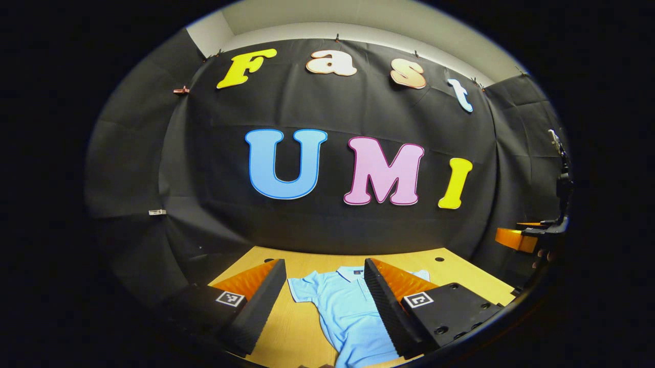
how far apart point (x=318, y=237) and the shirt at pixel (x=337, y=306)
Answer: approx. 14.9 inches
